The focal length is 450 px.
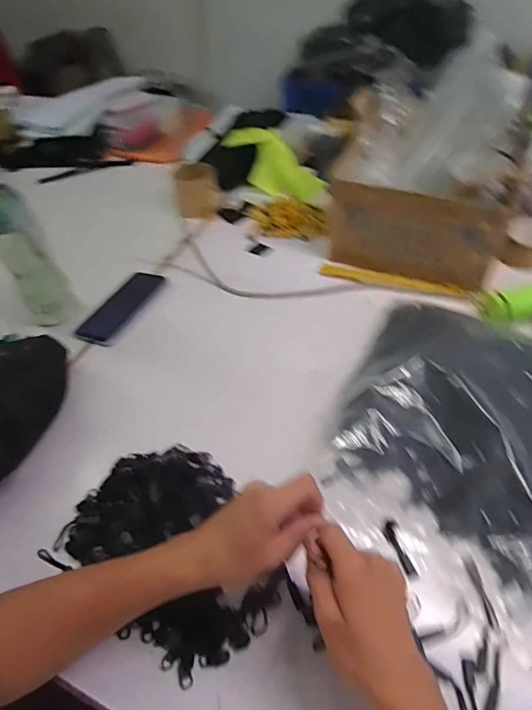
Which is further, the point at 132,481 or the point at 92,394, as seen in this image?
the point at 92,394

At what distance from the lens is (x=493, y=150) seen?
2.336 feet

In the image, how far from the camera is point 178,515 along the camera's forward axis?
1.490 ft

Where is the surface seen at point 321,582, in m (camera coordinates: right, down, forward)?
(0.042, 0.173, 0.343)

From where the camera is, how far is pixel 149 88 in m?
1.124

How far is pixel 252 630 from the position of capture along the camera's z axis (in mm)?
403

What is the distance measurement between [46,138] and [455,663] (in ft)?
4.044

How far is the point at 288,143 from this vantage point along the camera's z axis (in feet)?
3.378

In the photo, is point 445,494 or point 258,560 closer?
point 258,560

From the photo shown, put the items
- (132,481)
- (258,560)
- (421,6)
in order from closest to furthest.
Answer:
(258,560), (132,481), (421,6)

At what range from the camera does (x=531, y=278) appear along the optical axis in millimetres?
675

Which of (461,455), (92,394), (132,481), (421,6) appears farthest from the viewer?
(421,6)

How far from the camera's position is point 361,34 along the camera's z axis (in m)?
1.893

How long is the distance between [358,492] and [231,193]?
680 millimetres

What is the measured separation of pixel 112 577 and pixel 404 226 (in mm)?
582

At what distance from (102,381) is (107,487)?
185 mm

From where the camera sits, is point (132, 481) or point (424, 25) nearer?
point (132, 481)

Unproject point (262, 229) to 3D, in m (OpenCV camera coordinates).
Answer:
(-0.007, -0.235, 0.841)

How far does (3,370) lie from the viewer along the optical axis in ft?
1.751

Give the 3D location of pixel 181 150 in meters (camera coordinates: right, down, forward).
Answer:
(-0.202, -0.488, 1.076)

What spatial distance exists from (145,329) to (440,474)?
449 millimetres

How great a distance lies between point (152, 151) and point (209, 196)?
327 mm

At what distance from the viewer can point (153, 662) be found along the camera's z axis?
0.392 m
